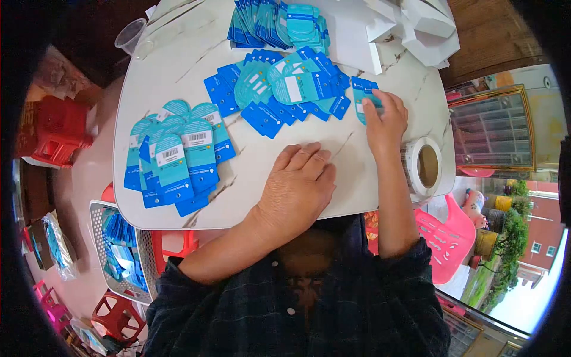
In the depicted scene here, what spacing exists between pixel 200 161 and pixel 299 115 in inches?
6.11

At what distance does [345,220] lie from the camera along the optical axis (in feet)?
1.236

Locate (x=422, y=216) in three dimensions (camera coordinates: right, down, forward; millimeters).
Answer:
(743, 197, 851)

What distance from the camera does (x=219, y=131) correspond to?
232 millimetres

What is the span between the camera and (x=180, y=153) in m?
0.209

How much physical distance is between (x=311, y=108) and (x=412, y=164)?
0.194 metres

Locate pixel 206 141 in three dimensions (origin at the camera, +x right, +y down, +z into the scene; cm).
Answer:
(-11.9, -5.6, 22.4)

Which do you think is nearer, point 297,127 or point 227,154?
point 227,154

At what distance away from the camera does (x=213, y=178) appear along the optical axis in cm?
22.6

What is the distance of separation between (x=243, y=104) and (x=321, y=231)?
0.897ft

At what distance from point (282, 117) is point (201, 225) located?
0.195 metres

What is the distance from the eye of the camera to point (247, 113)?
23.5cm

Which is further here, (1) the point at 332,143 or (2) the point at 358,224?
(2) the point at 358,224

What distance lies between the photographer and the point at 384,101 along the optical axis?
26.3 cm

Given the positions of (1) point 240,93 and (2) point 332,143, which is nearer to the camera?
(1) point 240,93

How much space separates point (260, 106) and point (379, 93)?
0.689ft

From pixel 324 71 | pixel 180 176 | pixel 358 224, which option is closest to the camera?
pixel 180 176

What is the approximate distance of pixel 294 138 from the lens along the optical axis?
265 millimetres

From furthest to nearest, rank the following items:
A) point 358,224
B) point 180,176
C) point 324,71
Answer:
1. point 358,224
2. point 324,71
3. point 180,176

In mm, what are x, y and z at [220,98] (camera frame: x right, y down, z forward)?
(-105, -119, 227)

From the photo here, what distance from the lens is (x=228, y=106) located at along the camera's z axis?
230mm

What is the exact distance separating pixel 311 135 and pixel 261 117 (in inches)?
3.19

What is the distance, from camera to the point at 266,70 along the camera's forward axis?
23.0 centimetres
